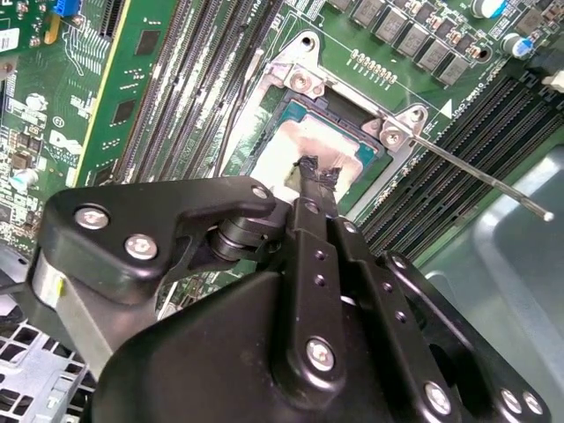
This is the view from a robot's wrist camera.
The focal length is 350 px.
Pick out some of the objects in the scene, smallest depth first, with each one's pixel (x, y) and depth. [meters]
metal lever rod: [546, 216], 0.086 m
silver capacitor: [515, 45], 0.127 m
black memory slot: [109, 19], 0.127 m
black memory slot: [235, 29], 0.135 m
black memory slot: [510, 119], 0.148 m
green motherboard: [94, 92], 0.154 m
silver capacitor: [23, 180], 0.174 m

